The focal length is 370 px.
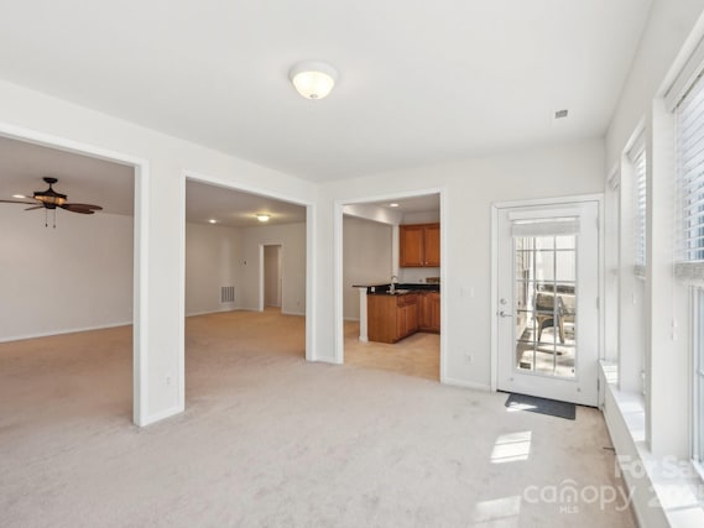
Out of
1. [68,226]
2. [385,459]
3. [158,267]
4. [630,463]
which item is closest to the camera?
[630,463]

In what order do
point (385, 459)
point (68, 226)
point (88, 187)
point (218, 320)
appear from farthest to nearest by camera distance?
point (218, 320) > point (68, 226) > point (88, 187) > point (385, 459)

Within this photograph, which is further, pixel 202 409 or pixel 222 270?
pixel 222 270

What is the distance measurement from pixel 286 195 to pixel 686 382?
410 centimetres

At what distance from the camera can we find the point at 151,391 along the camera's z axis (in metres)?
3.21

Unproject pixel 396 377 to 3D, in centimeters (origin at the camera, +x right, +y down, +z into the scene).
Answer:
(53, 136, 447)

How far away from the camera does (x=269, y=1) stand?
169 cm

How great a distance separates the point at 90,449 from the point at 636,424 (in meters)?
3.62

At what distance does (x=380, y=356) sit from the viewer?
554 cm

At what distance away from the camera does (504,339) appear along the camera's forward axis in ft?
13.0

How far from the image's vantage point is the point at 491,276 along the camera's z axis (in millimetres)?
3969

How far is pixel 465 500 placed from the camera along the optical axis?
2.16 m

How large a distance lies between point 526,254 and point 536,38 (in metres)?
2.31

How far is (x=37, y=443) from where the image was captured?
110 inches

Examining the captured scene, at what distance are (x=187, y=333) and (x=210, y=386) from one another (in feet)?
11.9

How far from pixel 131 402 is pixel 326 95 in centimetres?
341

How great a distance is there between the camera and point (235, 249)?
1110cm

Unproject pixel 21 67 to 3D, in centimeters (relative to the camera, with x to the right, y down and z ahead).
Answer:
(-200, -119, 223)

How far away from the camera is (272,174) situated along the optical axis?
14.9 feet

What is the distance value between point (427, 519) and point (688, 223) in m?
1.90

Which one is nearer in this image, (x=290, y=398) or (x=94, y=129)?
(x=94, y=129)

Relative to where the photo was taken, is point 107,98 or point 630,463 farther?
point 107,98

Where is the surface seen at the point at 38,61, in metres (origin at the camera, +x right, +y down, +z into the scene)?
(-1.84, -1.19, 2.17)
